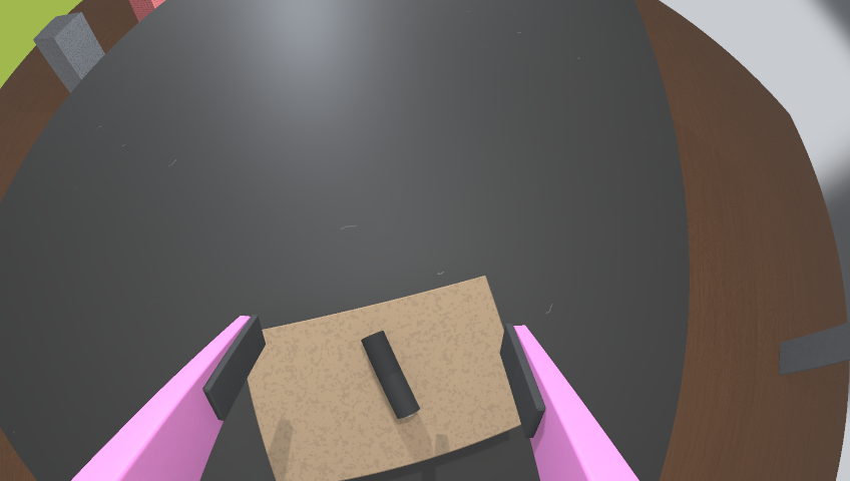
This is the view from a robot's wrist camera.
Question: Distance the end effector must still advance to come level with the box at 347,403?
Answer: roughly 51 millimeters

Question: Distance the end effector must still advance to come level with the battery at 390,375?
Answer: roughly 55 millimeters

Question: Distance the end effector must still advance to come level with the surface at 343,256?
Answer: roughly 159 millimeters

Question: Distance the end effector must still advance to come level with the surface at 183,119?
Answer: roughly 244 millimeters

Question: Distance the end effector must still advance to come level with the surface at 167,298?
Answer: roughly 115 millimeters

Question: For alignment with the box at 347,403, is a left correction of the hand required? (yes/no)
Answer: yes

